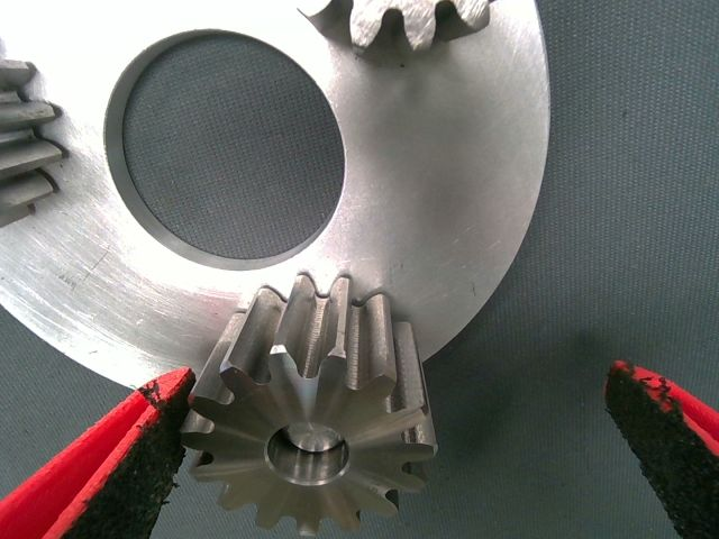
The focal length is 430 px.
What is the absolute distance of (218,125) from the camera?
0.309 ft

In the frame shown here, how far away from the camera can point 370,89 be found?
0.085 metres

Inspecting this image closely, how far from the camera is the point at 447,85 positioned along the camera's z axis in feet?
0.278

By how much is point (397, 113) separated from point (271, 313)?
50 millimetres

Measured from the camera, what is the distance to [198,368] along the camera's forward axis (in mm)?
112

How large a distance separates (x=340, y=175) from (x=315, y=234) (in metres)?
0.015

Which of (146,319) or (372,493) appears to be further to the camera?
(146,319)

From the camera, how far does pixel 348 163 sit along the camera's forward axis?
9.1 cm

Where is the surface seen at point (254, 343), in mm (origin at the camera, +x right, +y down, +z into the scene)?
(-21, 15, 83)

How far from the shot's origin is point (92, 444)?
0.228 ft

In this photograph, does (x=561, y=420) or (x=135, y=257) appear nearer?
(x=135, y=257)

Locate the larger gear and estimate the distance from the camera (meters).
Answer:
(309,416), 0.077 meters

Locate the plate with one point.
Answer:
[449,201]

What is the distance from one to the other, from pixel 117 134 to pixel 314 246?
0.159 feet

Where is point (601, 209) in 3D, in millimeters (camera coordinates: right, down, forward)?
(58, -13, 105)

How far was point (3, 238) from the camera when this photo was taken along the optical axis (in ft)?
0.314

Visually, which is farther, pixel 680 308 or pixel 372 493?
pixel 680 308

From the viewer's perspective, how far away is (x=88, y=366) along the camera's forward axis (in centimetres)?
11.1
